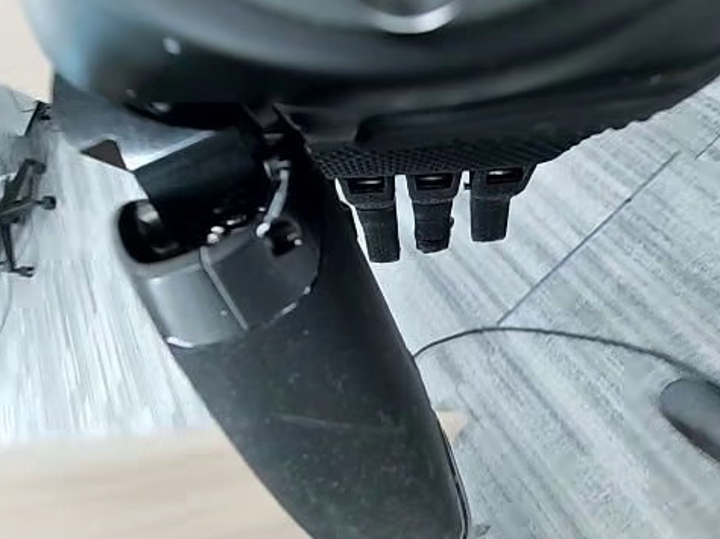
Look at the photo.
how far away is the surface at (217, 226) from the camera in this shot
0.066 m.

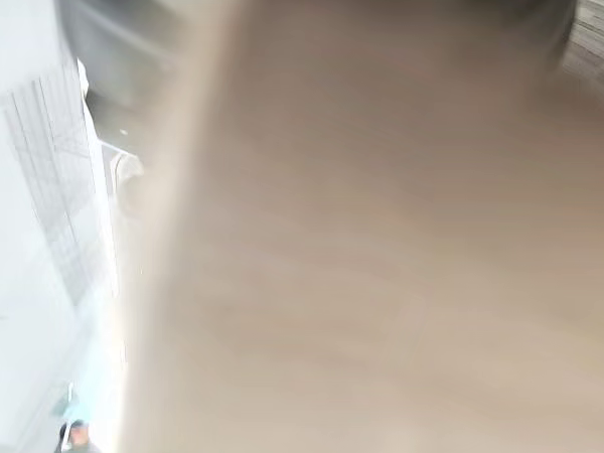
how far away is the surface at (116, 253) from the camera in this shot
0.202 m.

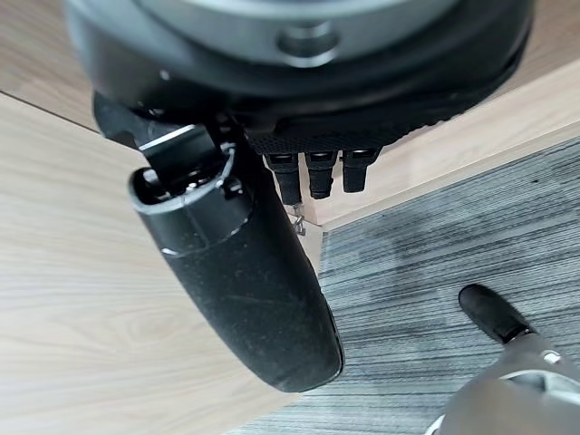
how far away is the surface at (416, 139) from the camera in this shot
0.601 m.

